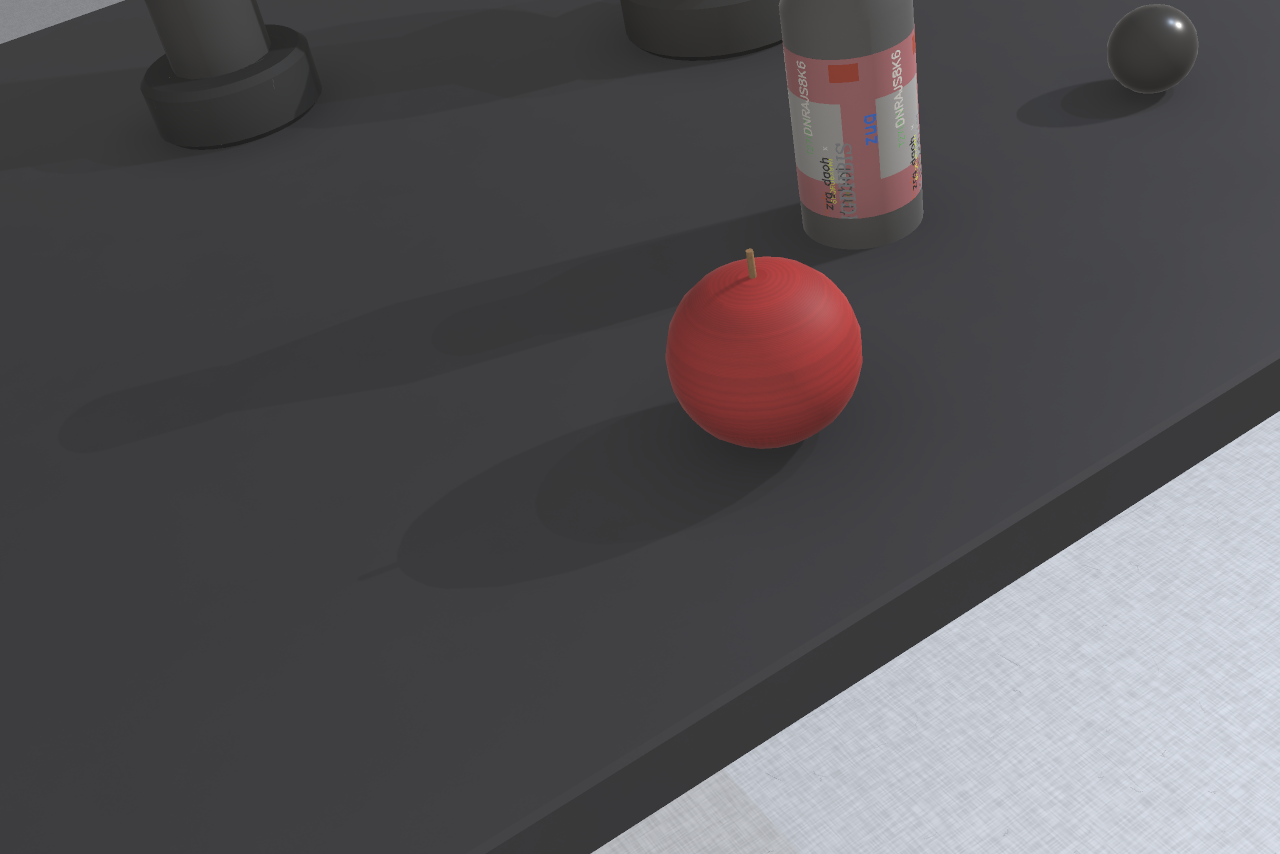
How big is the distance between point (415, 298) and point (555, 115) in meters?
0.17

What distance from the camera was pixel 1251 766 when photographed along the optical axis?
1135 mm

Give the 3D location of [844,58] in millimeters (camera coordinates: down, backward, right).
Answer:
(-142, -536, 79)

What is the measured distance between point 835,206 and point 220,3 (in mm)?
381

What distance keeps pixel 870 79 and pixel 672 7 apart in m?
0.24

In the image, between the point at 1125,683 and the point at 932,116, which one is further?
the point at 1125,683

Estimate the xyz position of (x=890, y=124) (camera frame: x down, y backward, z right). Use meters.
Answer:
(-0.121, -0.555, 0.100)

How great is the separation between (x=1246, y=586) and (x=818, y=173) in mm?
897

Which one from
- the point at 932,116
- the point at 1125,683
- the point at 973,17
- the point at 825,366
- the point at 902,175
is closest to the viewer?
the point at 825,366

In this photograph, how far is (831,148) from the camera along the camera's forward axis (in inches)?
22.11

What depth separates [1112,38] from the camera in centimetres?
64.0

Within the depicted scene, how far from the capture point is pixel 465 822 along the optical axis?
38.9 centimetres

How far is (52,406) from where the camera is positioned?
597mm

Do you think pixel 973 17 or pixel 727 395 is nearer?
pixel 727 395

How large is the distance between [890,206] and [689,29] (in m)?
0.23

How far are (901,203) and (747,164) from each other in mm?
107

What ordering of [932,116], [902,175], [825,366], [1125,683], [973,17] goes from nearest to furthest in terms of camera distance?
[825,366] → [902,175] → [932,116] → [973,17] → [1125,683]

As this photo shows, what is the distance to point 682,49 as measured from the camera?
0.76m

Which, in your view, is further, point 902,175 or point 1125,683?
point 1125,683

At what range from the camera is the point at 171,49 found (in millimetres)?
771

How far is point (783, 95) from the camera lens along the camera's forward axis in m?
0.71

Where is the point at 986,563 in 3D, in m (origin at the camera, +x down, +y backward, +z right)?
(0.044, -0.449, 0.112)

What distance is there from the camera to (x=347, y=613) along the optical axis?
0.46 meters
